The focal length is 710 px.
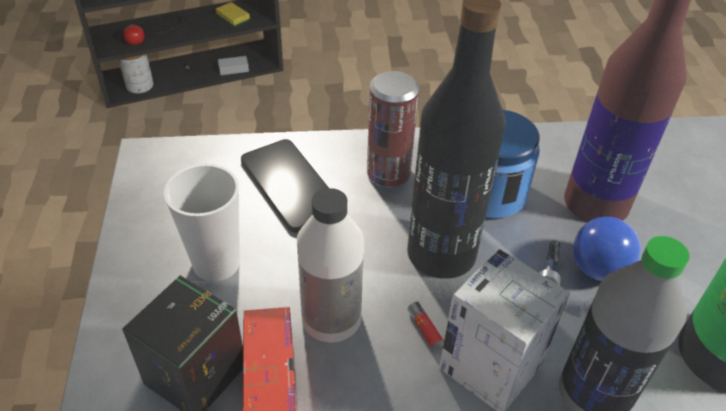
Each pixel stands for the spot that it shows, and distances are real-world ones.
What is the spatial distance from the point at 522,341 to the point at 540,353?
8.5 centimetres

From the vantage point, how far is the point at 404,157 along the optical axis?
0.81 metres

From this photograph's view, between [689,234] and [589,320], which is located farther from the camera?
[689,234]

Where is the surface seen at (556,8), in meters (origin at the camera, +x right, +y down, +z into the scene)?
(0.747, -0.760, 2.740)

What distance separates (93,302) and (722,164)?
75.1cm

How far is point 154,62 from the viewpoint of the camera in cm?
241.0

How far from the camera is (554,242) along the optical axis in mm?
762

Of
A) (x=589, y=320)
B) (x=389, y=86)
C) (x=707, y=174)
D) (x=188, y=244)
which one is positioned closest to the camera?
(x=589, y=320)

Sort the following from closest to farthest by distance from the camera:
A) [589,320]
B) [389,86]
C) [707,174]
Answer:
1. [589,320]
2. [389,86]
3. [707,174]

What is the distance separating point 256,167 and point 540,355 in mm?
397

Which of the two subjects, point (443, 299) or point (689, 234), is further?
point (689, 234)

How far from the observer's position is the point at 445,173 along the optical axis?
0.64 metres

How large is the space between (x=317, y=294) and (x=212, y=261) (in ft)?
0.43

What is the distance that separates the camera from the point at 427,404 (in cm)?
64.4

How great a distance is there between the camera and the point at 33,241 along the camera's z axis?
6.122 ft

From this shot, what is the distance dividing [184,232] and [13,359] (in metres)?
1.18

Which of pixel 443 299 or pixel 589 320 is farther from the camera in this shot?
pixel 443 299

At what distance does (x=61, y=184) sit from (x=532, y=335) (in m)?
1.77

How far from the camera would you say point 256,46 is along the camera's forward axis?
8.175 feet

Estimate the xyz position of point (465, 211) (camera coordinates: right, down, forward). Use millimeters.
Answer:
(97, 6, 672)

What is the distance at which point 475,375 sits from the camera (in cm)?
63.2

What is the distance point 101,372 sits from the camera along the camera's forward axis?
0.66 m

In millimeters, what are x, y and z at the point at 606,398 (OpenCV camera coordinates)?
(207, 164, 602)
